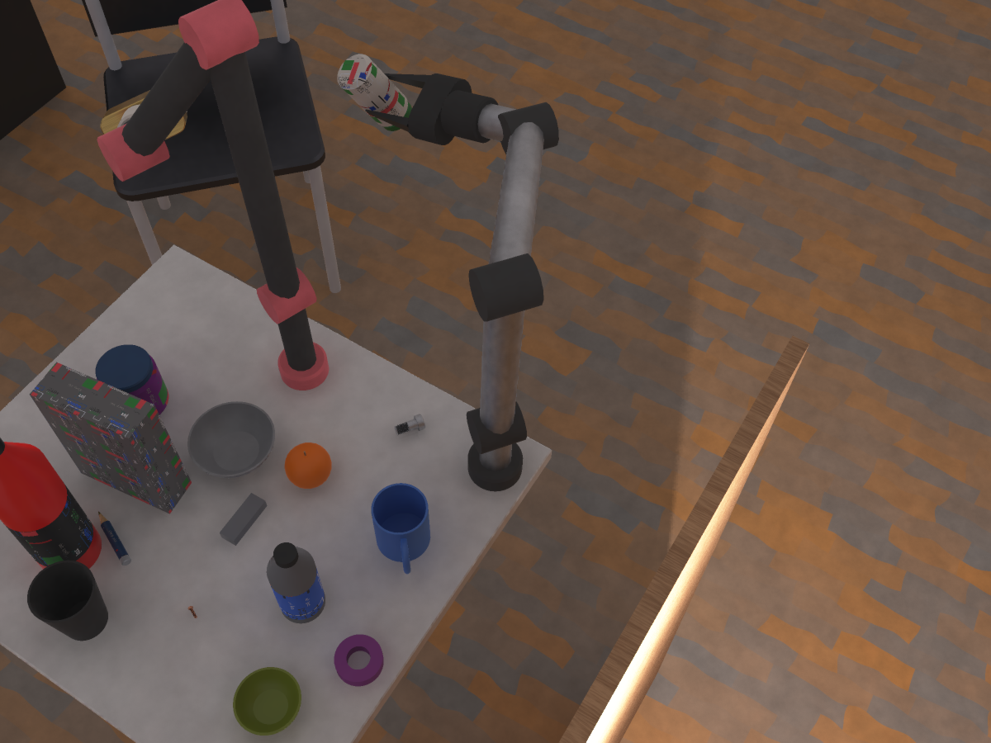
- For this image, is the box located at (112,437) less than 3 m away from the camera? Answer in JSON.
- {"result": true}
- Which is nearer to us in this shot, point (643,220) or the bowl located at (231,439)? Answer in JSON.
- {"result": "bowl located at (231,439)"}
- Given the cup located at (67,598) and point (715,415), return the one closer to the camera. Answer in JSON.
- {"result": "cup located at (67,598)"}
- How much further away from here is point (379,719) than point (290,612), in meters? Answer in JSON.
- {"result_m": 0.61}
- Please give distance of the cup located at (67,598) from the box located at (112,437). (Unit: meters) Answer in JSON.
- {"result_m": 0.25}
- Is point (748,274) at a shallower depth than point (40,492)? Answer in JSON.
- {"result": false}
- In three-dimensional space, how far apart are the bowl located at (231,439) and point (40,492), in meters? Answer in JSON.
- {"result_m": 0.34}
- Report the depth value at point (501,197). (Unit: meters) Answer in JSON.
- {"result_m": 1.32}
